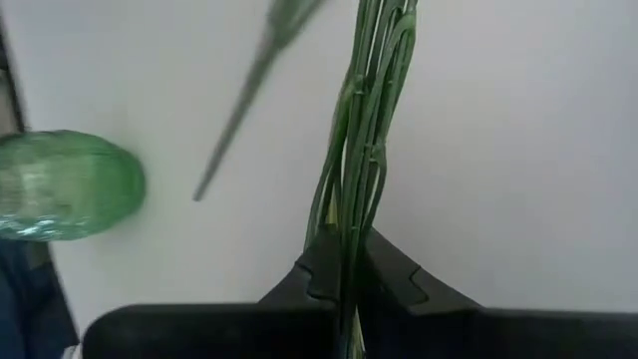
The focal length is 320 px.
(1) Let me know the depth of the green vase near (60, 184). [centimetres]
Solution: ~19.1 centimetres
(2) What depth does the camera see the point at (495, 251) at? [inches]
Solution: ~7.1 inches
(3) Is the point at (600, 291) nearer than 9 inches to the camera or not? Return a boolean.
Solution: true
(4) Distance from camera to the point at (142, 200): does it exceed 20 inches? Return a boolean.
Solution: false
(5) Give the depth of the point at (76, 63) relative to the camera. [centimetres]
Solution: ~27.3 centimetres
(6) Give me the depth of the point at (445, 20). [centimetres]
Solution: ~18.2 centimetres
